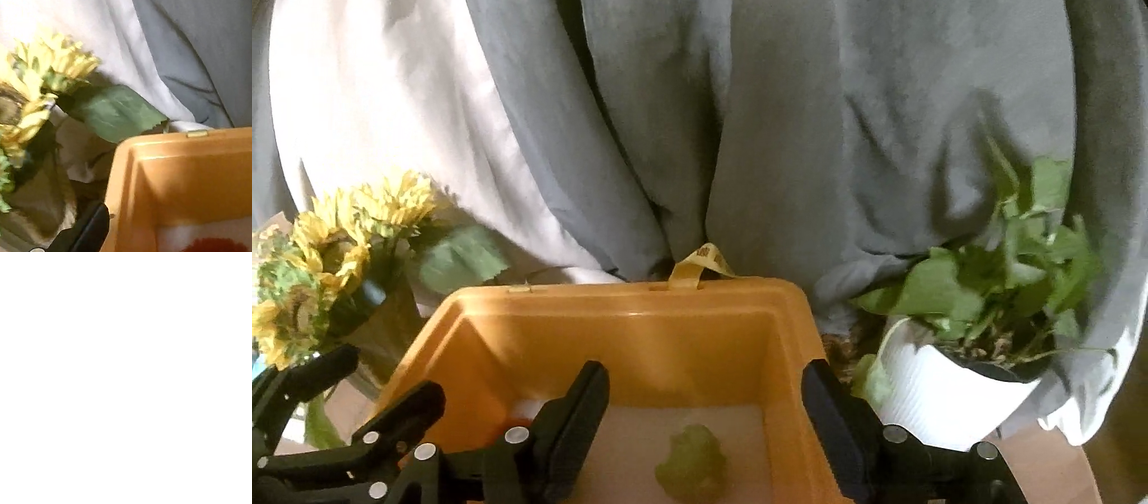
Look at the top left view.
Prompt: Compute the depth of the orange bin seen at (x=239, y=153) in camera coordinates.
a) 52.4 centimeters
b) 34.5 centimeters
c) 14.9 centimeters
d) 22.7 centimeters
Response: d)

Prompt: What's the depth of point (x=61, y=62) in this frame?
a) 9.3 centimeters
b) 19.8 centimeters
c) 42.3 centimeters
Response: b)

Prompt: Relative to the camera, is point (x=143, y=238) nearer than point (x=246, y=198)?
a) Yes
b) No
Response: a)

